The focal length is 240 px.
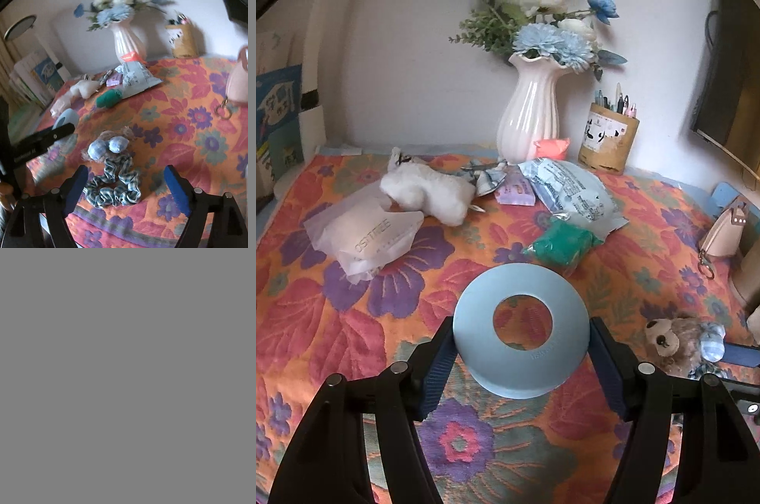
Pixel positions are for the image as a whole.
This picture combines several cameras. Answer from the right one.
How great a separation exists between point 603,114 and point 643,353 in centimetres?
37.5

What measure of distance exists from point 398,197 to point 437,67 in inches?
11.08

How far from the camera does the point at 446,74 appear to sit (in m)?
0.31

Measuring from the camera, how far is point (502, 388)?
88mm

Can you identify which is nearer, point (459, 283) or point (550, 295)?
point (550, 295)

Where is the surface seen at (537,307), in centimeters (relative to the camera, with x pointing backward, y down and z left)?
(-16.7, 4.0, -2.1)

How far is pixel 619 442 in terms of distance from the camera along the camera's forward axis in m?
0.10

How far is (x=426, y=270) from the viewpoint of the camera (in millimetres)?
176

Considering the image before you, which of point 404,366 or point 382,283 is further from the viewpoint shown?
point 382,283

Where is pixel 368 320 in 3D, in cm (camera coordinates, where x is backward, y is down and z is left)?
(-13.6, 4.5, 9.5)

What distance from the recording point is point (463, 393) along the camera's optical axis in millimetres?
114

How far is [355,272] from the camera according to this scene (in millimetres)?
124

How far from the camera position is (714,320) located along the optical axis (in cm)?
17.1

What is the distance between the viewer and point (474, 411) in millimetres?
108

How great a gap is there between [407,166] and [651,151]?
538 mm

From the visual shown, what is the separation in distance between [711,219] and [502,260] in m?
0.48
